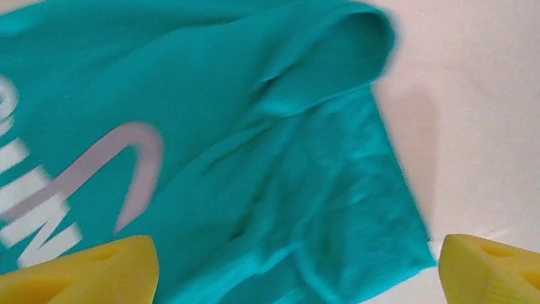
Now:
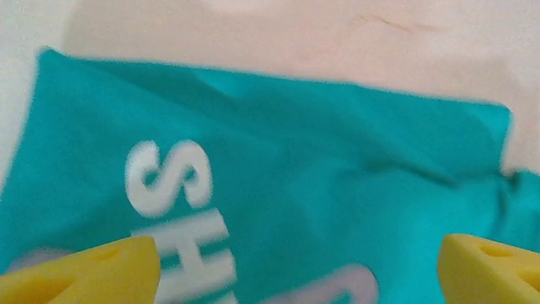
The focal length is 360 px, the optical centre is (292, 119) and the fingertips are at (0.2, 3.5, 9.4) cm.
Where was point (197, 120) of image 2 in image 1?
out of view
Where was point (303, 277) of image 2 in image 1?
[89, 140]
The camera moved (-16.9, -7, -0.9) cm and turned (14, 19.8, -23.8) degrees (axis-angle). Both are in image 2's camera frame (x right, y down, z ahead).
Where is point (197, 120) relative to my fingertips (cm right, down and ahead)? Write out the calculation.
In image 1: out of view, so can't triangulate
Depth by eye: about 15.1 cm
Right of the camera = (x - centre x) * depth / focal length = (197 - 292) * 15.1 / 360 = -4.0 cm
Down from the camera = (y - centre y) * depth / focal length = (120 - 119) * 15.1 / 360 = 0.0 cm
Offset = (right, down, depth) - fingertips = (-4.0, 0.0, 15.1) - (0.2, 3.5, 9.4) = (-4.2, -3.5, 5.7) cm
Would closing now pinch that exact spot? no
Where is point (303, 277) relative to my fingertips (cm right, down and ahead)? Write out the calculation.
In image 1: (89, 140)
Lens distortion: small
Without the rotation = (89, 140) rotated by (-14, -19.8, 23.8) degrees = (-136, 104)
Disparity in x = -136 - 303 = -439 px
Pixels from centre = -136 - 292 = -428 px
Depth = (focal length * move right - pixels from centre * move ahead) / disparity = (360 * (-16.9) - (-428) * (-0.9)) / (-439) = (-6084 - 385.2) / (-439) = -6469.2 / (-439) = 14.7 cm
Right of the camera = (x - centre x) * depth / focal length = (303 - 292) * 14.7 / 360 = 0.4 cm
Down from the camera = (y - centre y) * depth / focal length = (277 - 119) * 14.7 / 360 = 6.5 cm
Offset = (right, down, depth) - fingertips = (0.4, 6.5, 14.7) - (0.2, 3.5, 9.4) = (0.2, 3.0, 5.3) cm
Would closing now pinch that exact spot? no
